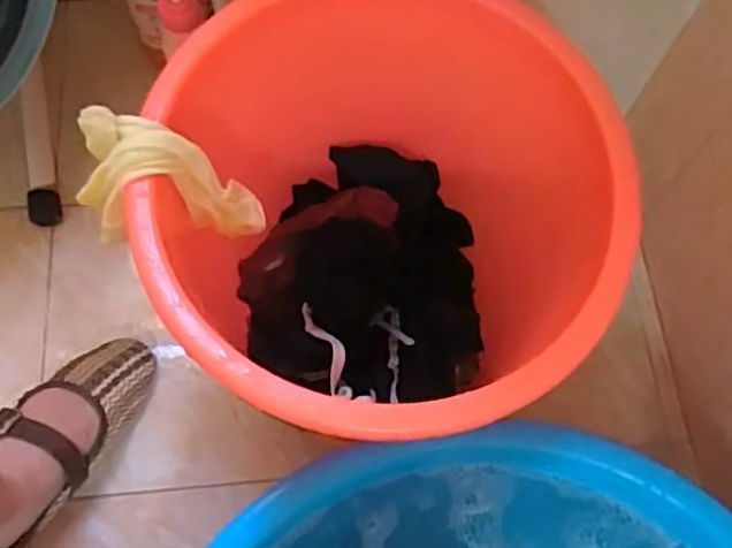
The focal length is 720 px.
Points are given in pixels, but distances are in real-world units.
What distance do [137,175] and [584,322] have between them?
277 mm

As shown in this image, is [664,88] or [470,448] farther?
[664,88]

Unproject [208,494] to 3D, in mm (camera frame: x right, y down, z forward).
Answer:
(-143, 201, 659)

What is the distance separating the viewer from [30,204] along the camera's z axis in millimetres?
726

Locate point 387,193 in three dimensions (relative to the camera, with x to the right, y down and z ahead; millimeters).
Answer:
(19, -71, 640)

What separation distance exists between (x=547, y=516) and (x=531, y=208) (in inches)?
10.86

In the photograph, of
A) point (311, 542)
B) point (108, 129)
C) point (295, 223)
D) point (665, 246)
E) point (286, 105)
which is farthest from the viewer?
point (665, 246)

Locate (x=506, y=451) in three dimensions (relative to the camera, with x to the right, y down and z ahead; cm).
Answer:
(10.4, 13.1, 53.0)

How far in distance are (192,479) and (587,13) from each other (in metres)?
0.542

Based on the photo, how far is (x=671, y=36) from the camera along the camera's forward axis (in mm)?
694

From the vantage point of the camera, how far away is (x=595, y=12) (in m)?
0.618

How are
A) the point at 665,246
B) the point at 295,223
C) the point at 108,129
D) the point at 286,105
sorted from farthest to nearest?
the point at 665,246, the point at 295,223, the point at 286,105, the point at 108,129

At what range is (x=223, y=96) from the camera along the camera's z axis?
0.528 m

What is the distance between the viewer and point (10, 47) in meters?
0.584

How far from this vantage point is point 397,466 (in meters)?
0.524

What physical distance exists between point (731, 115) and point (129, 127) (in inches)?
18.52

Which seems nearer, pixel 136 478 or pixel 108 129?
pixel 108 129

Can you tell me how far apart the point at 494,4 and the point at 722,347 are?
14.35 inches

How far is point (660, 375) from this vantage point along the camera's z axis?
72.4 centimetres

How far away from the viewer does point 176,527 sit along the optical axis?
2.126ft

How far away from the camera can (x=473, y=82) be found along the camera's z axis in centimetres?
58.4

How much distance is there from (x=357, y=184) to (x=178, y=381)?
251 mm

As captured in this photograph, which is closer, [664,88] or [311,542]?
[311,542]
